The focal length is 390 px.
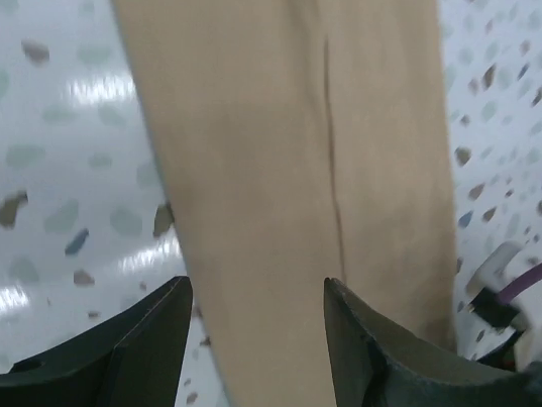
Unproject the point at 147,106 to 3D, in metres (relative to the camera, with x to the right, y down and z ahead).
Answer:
(-0.066, -0.052, 0.213)

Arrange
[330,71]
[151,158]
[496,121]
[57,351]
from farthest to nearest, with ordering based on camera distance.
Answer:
[496,121]
[330,71]
[151,158]
[57,351]

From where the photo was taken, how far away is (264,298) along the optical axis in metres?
0.262

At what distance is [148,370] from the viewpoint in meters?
0.095

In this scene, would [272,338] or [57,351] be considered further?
[272,338]

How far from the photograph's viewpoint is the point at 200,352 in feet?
0.810

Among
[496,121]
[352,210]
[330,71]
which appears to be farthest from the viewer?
[496,121]

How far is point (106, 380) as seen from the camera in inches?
2.80

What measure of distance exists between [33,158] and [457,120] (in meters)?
0.298

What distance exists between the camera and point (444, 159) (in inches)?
12.52

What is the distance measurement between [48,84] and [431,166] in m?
0.266

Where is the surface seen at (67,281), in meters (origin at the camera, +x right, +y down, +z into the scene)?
(-0.108, 0.041, 0.207)

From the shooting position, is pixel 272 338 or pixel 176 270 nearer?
pixel 176 270

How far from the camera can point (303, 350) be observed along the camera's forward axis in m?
0.283

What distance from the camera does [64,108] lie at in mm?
196

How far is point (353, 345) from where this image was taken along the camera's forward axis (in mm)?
92

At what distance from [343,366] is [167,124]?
0.163 m

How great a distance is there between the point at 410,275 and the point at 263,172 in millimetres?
160

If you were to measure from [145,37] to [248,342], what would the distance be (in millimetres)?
194

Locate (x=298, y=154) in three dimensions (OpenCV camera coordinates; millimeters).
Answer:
(18, -32, 257)

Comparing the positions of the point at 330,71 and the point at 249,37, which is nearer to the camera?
the point at 249,37

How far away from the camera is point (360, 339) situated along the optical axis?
86mm

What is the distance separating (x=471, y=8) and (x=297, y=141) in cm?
18.6
